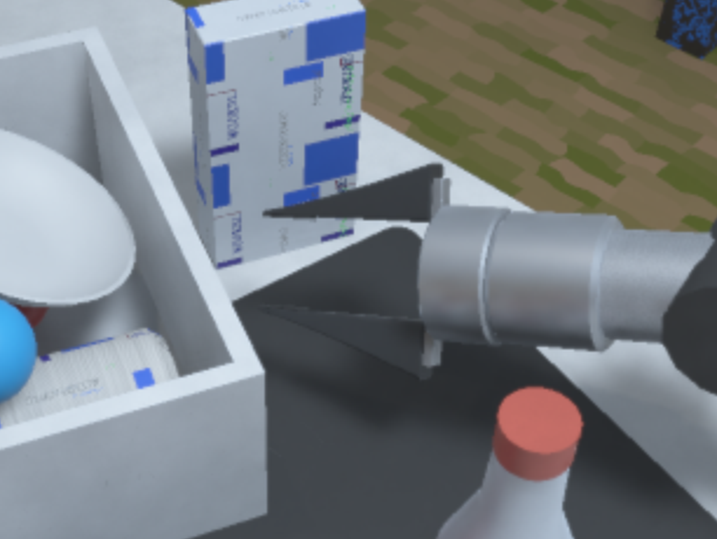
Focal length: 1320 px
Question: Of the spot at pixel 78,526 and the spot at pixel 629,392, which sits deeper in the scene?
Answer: the spot at pixel 629,392

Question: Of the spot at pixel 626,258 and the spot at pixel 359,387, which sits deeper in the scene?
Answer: the spot at pixel 359,387

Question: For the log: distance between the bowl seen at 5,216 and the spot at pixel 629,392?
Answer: 381 mm

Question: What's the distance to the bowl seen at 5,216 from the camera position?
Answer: 761 mm

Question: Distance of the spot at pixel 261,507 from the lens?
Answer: 708 mm

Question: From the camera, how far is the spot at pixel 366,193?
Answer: 702 mm

